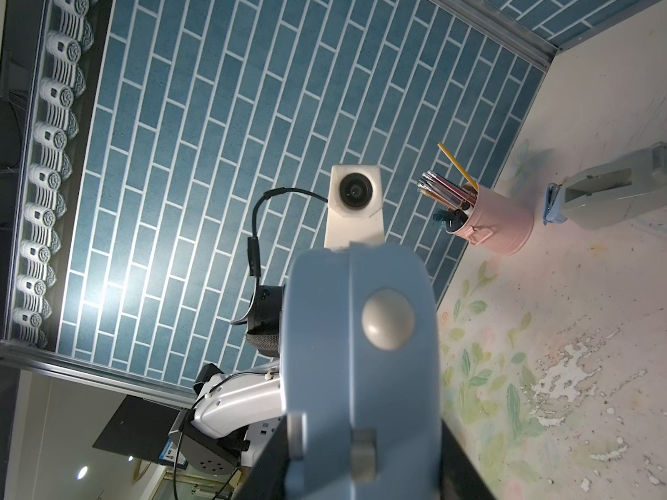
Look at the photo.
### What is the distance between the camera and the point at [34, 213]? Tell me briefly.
Around 24.6 inches.

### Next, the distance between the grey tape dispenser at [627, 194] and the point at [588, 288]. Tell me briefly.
The distance is about 4.4 inches.

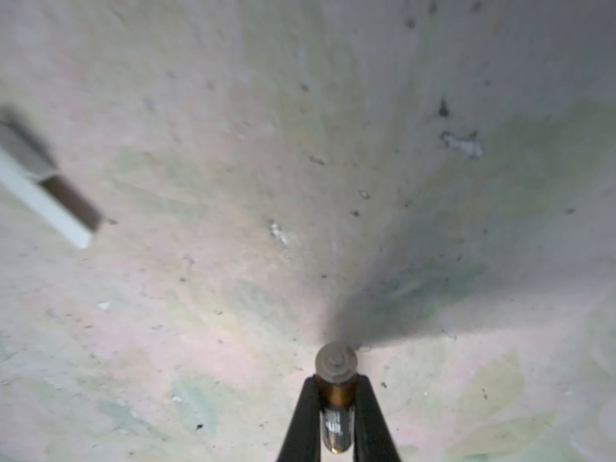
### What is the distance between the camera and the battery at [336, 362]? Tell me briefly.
Around 3.2 inches.

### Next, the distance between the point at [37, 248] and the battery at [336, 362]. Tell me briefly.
The distance is about 4.8 inches.

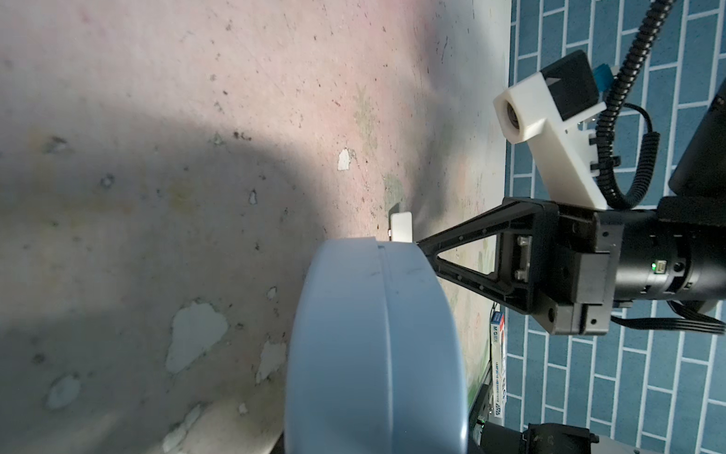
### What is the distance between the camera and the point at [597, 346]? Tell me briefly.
Around 23.5 inches.

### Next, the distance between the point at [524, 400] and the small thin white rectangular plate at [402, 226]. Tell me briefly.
The distance is about 27.6 inches.

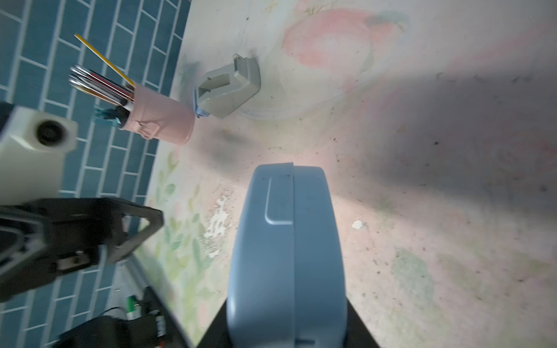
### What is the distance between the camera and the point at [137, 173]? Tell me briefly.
Around 22.9 inches.

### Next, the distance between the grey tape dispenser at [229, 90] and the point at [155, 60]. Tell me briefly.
The distance is about 15.0 inches.

